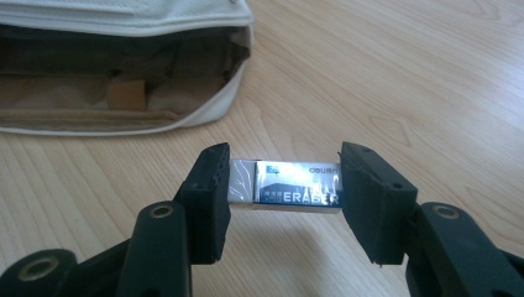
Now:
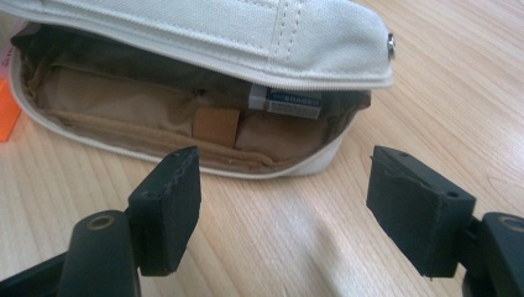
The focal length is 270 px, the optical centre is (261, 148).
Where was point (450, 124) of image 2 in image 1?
[340, 80]
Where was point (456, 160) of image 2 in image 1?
[344, 107]
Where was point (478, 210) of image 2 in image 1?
hidden
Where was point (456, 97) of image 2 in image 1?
[347, 57]
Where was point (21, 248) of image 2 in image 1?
out of view
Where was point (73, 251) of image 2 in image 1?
on the gripper
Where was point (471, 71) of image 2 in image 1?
[360, 35]
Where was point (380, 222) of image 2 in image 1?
on the gripper
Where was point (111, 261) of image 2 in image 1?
on the gripper
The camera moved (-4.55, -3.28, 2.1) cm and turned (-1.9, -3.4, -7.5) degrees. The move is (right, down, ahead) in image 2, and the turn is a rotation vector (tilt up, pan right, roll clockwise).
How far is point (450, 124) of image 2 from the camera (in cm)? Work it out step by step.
Same point in image 1: (340, 80)
Lens distortion: small
With the camera's turn undone = (340, 80) rotated by (1.9, 3.4, 7.5) degrees = (368, 81)
Shift in x = 368 - 450 = -82 px
Pixels from centre = 368 - 261 = 107 px
Depth = (focal length · move right - pixels from centre · move ahead) / shift = (270 · (-4.55) - 107 · 2.1) / (-82) = (-1228.5 - 224.7) / (-82) = -1453.2 / (-82) = 17.7 cm
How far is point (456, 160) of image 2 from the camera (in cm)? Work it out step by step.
Same point in image 1: (344, 107)
Lens distortion: small
With the camera's turn undone = (344, 107) rotated by (1.9, 3.4, 7.5) degrees = (368, 109)
Shift in x = 368 - 456 = -88 px
Pixels from centre = 368 - 261 = 107 px
Depth = (focal length · move right - pixels from centre · move ahead) / shift = (270 · (-4.55) - 107 · 2.1) / (-88) = (-1228.5 - 224.7) / (-88) = -1453.2 / (-88) = 16.5 cm
